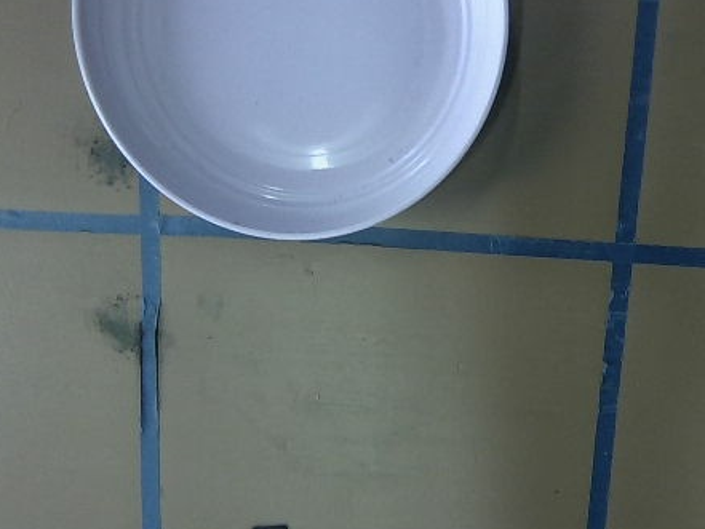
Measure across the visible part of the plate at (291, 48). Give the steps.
Physical size ≈ 19.5 cm
Edge pixels: (80, 63), (502, 63)
Size in pixels = 502 − 80 = 422 px
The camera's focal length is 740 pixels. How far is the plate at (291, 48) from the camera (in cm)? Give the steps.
Distance = focal length × physical size / size in pixels = 740 × 19.5 / 422 = 34.2 cm
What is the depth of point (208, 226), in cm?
37.7
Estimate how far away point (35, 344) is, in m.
0.392
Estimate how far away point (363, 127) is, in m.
0.362
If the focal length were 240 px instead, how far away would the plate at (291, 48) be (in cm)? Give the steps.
Distance = focal length × physical size / size in pixels = 240 × 19.5 / 422 = 11.1 cm
